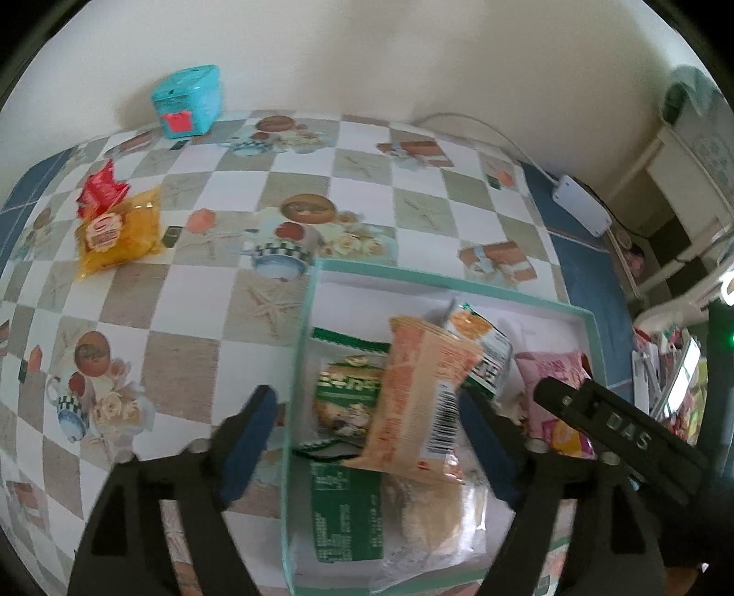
Report the depth value at the spot at (291, 192). I need it in mm. Digits only. 253
How much distance separates the camera from the spot at (557, 240)? I need it in mm. Digits only. 320
What's the distance to the spot at (580, 367) from the camera position? I need it in mm. Digits only. 171
Are the camera and the spot at (364, 183) separated by more than 400 millimetres? No
